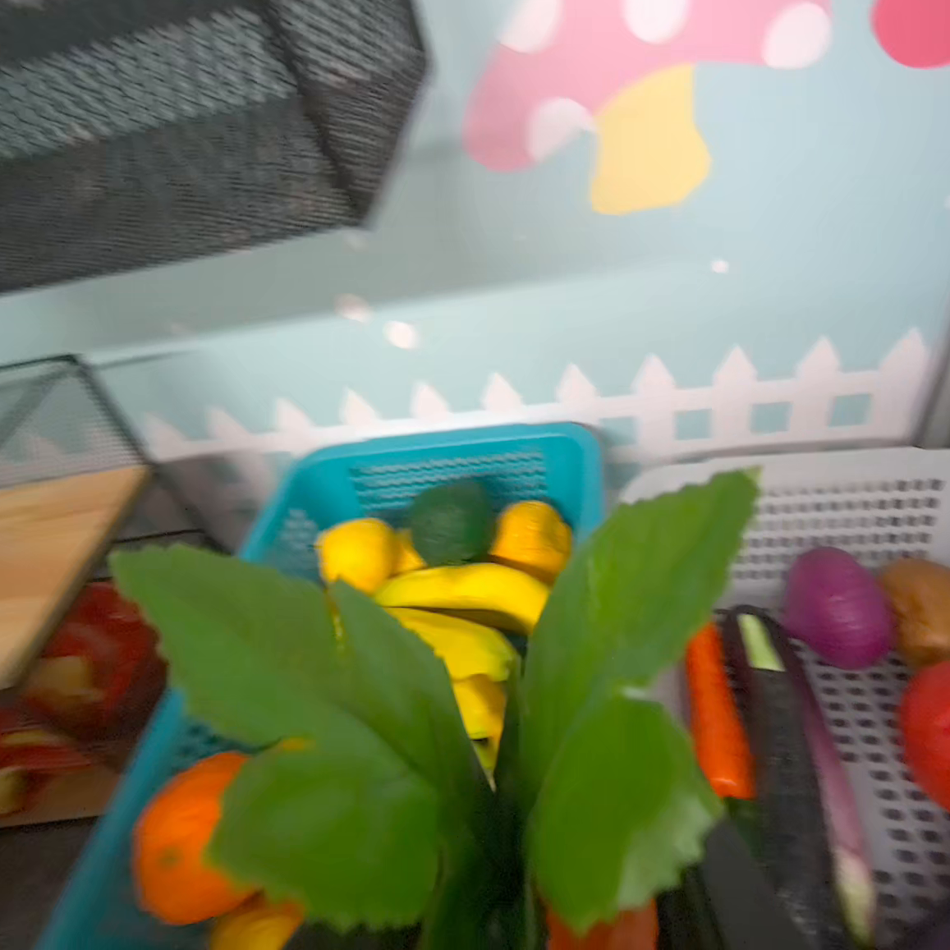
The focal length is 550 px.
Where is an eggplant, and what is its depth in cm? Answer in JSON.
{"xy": [798, 862], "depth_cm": 27.3}
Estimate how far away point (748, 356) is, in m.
0.408
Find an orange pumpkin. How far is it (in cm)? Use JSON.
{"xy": [185, 893], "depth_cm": 26.2}
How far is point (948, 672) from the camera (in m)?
0.302
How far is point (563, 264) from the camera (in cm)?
37.1
